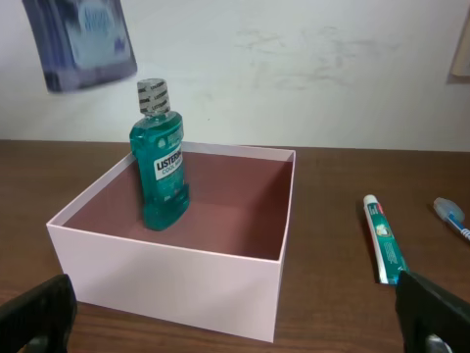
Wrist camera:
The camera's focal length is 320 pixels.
Forward distance along the gripper's axis, fingertips to the box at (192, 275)?
A) 36 mm
B) 116 mm
C) 65 mm
-> B
Operator question: is the mouthwash bottle at (157, 132) to the gripper's left in this view?
A) Yes
B) No
-> A
Would the hand remain short of the mouthwash bottle at (157, 132) following a 500 mm forward move along its axis?
A) Yes
B) No
-> B
Lateral offset, tool tip to the box?
A) 27 mm to the left
B) 27 mm to the right
-> A
